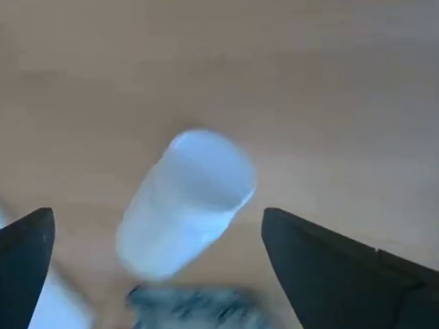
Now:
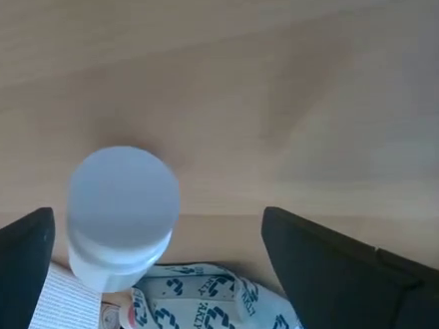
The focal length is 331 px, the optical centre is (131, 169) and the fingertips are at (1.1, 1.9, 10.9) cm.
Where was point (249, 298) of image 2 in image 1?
out of view
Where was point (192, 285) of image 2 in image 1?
[200, 312]
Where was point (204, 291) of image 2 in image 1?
[213, 318]
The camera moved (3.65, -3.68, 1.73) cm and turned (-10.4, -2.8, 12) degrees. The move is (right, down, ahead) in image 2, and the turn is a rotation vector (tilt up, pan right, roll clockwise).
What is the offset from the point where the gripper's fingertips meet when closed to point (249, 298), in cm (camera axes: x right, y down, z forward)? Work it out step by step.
In image 1: out of view, so can't triangulate
Estimated depth: about 20.7 cm
Right of the camera: about 7.5 cm
Down from the camera: about 8.2 cm
Offset = (right, down, depth) - fingertips = (7.5, 8.2, 20.7) - (1.1, 1.9, 10.9) = (6.4, 6.3, 9.8) cm
Would the fingertips close on that exact spot? no
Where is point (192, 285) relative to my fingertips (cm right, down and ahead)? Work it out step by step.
In image 1: (200, 312)
Lens distortion: small
Without the rotation = (200, 312) rotated by (10.4, 2.8, -12) degrees = (234, 229)
Disparity in y = 229 - 285 = -56 px
Pixels from centre = 229 - 169 = 60 px
Depth = (focal length * move down - pixels from centre * move ahead) / disparity = (331 * (-3.68) - 60 * 1.73) / (-56) = (-1218.08 - 103.8) / (-56) = -1321.88 / (-56) = 23.6 cm
Right of the camera = (x - centre x) * depth / focal length = (192 - 131) * 23.6 / 331 = 4.3 cm
Down from the camera = (y - centre y) * depth / focal length = (285 - 169) * 23.6 / 331 = 8.3 cm
Offset = (right, down, depth) - fingertips = (4.3, 8.3, 23.6) - (1.1, 1.9, 10.9) = (3.2, 6.4, 12.7) cm
Would the fingertips close on that exact spot? no
